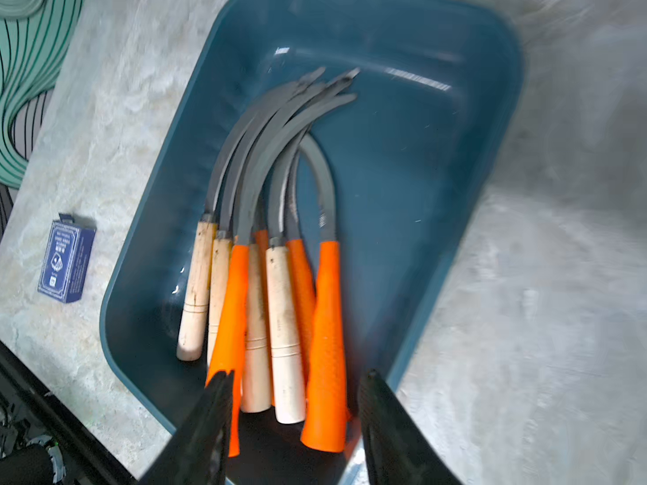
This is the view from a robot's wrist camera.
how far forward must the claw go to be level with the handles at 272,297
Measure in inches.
5.4
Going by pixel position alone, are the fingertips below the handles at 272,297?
yes
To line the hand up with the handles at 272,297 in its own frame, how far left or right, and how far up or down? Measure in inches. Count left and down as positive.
[0.7, 3.4]
